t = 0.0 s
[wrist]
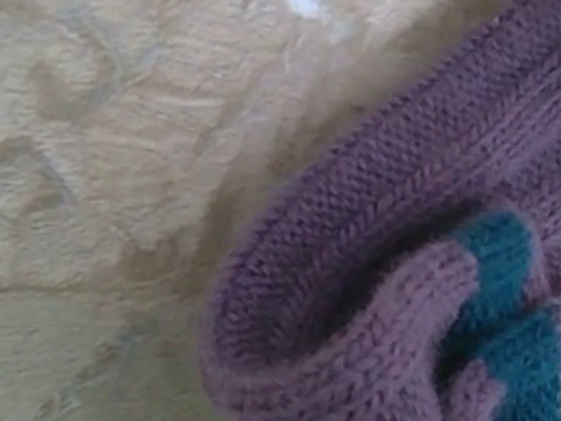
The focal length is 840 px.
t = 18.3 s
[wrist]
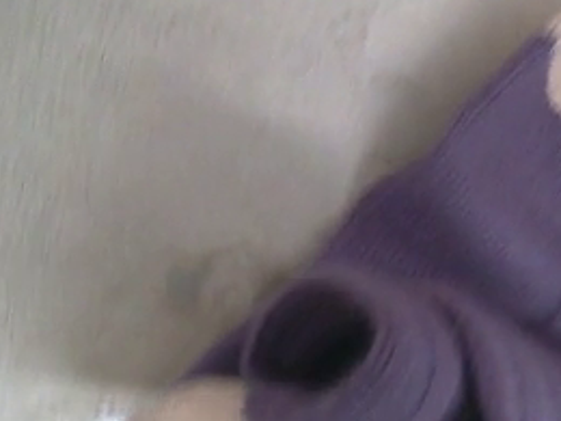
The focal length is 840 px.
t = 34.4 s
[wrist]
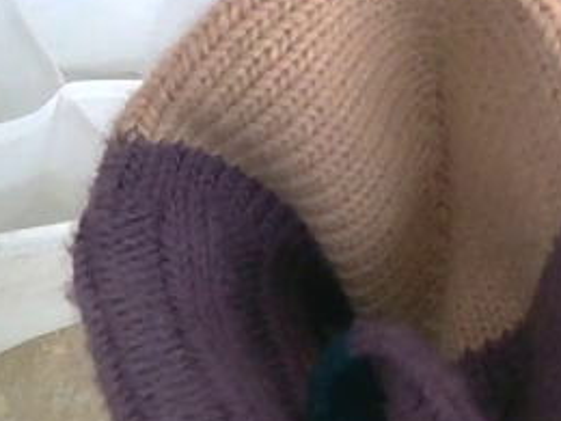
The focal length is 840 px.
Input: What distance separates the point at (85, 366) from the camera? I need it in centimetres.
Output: I'd estimate 36.0 cm.
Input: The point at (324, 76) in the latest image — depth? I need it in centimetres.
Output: Somewhere near 7.4 cm.
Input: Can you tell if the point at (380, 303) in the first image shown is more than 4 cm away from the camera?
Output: yes
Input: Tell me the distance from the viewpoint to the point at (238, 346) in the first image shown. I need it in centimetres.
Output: Somewhere near 8.2 cm.
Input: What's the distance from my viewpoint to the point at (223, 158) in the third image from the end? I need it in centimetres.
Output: About 8.7 cm.
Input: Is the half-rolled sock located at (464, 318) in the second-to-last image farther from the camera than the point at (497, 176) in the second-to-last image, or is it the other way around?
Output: The point at (497, 176) in the second-to-last image lies farther out.
